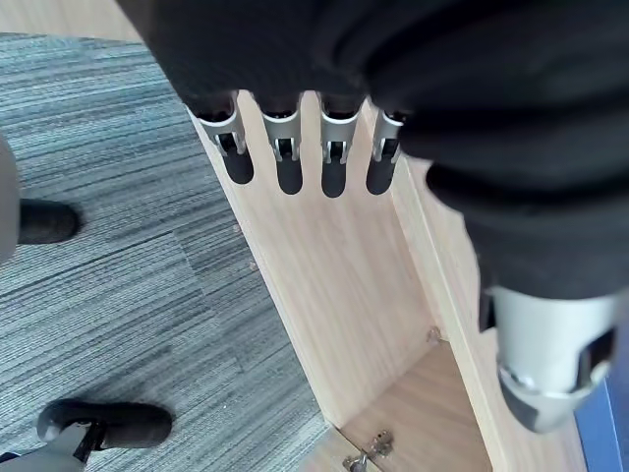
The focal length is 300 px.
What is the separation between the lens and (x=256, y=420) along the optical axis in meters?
0.623

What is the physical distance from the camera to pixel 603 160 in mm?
37

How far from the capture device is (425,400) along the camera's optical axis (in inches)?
24.60

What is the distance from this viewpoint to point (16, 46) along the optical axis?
1.513 ft

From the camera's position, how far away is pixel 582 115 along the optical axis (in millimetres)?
38

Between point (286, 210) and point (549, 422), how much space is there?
1.834 feet

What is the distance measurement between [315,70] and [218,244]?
58.0 centimetres

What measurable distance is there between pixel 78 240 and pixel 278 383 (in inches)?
18.26

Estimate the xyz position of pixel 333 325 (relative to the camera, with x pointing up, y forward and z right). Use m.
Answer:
(-0.177, 0.645, 0.023)

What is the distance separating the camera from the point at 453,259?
24.0cm

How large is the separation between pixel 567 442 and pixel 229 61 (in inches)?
17.31

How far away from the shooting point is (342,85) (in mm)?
67

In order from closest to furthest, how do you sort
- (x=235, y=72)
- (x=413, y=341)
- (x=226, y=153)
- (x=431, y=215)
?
(x=235, y=72) → (x=226, y=153) → (x=431, y=215) → (x=413, y=341)

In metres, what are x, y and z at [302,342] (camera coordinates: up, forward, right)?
(-0.205, 0.620, -0.044)

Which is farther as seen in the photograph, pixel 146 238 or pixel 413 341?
pixel 413 341

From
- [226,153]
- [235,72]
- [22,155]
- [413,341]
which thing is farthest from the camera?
[413,341]

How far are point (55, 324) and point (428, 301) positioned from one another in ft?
2.533

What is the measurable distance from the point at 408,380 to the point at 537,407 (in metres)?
0.714

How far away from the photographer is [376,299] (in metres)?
0.705

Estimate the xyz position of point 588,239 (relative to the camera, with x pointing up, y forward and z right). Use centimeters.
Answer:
(0.1, 4.1, 3.6)

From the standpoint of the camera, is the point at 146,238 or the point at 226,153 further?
the point at 146,238

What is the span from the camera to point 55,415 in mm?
453

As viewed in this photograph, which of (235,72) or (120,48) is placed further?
(120,48)
